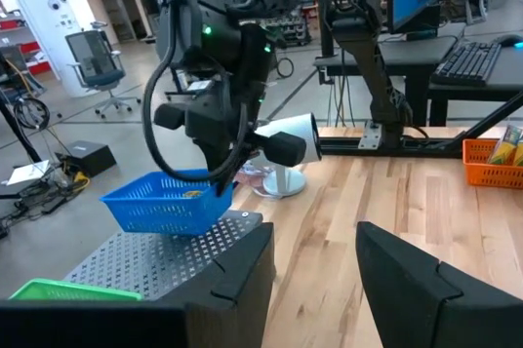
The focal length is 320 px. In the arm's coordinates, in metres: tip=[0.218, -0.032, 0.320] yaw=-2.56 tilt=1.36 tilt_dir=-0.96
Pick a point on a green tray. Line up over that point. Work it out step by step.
Green tray: pixel (43, 289)
Going straight down, the gripper lands: below the image
Gap right in the image: about -0.299 m
Gap up in the image: about 0.135 m
Image right, in the arm's axes = (cos(yaw), sin(yaw)) = (cos(-2.56), sin(-2.56)) = (-0.836, -0.549)
Image up, in the arm's axes = (-sin(yaw), cos(yaw)) = (0.549, -0.836)
Move = gap right * image right + gap up * image up = -0.299 * (-0.836, -0.549) + 0.135 * (0.549, -0.836) = (0.324, 0.051) m
Goal = tip + move = (0.218, -0.032) + (0.324, 0.051) = (0.542, 0.019) m
Length of the move = sqrt(0.324^2 + 0.051^2) = 0.328 m
Lined up before the move (within 0.02 m)? 0.328 >= 0.02, so no
